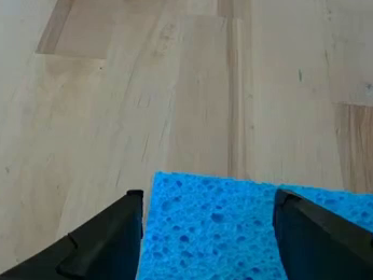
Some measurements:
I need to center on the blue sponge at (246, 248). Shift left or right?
Easy: right.
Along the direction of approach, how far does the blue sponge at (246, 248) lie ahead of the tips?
Estimated 2.0 cm.
